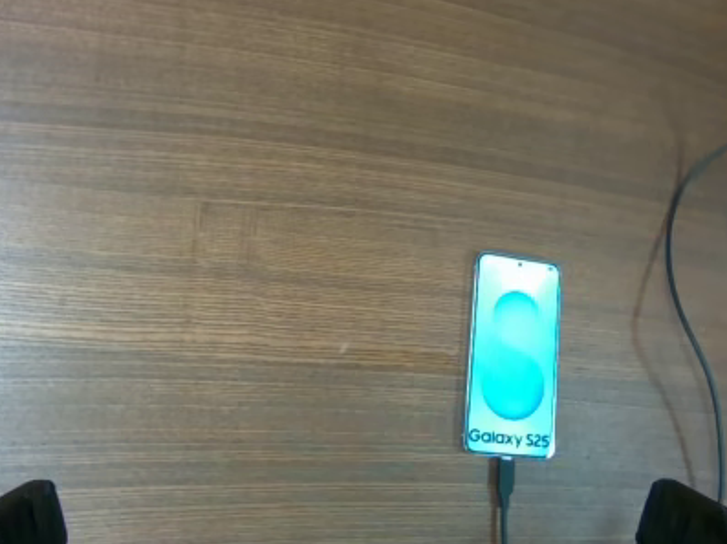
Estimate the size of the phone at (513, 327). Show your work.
Physical size ≈ 14.5 cm
Endpoints: (508, 454), (517, 256)
Size in pixels = sqrt((517 - 508)^2 + (454 - 256)^2) = 198 px
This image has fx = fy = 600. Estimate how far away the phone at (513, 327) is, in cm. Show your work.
Depth = focal length * physical size / size in pixels = 600 * 14.5 / 198 = 43.9 cm
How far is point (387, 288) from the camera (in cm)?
42.5
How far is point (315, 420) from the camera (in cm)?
39.9
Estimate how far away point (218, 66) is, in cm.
41.5
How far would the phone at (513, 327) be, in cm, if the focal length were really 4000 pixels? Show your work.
Depth = focal length * physical size / size in pixels = 4000 * 14.5 / 198 = 292.9 cm
